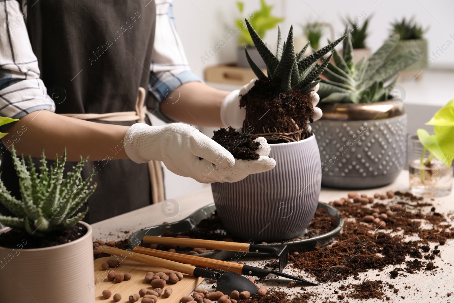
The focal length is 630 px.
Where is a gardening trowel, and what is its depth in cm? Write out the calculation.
Position in the image: (216, 264)
Edges: (133, 250), (317, 284)
Size in pixels = √((317 − 133)² + (284 − 250)²) = 187 px
Physical size ≈ 23.6 cm
Depth = focal length × physical size ÷ size in pixels = 630 × 23.6 ÷ 187 = 79.5 cm
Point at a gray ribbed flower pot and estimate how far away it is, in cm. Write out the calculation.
Position in the image: (273, 195)
Edges: (228, 230), (319, 160)
Size in pixels = √((319 − 228)² + (230 − 160)²) = 115 px
Physical size ≈ 15.6 cm
Depth = focal length × physical size ÷ size in pixels = 630 × 15.6 ÷ 115 = 85.5 cm
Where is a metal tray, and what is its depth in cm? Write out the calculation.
Position in the image: (229, 254)
Edges: (131, 234), (338, 232)
Size in pixels = √((338 − 131)² + (234 − 232)²) = 207 px
Physical size ≈ 29.6 cm
Depth = focal length × physical size ÷ size in pixels = 630 × 29.6 ÷ 207 = 90.1 cm
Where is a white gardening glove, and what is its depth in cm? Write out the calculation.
Position in the image: (189, 152)
Edges: (124, 138), (271, 168)
Size in pixels = √((271 − 124)² + (168 − 138)²) = 150 px
Physical size ≈ 19.3 cm
Depth = focal length × physical size ÷ size in pixels = 630 × 19.3 ÷ 150 = 81.1 cm
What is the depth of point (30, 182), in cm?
67.5
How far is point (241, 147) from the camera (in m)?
0.800
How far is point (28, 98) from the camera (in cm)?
90.2
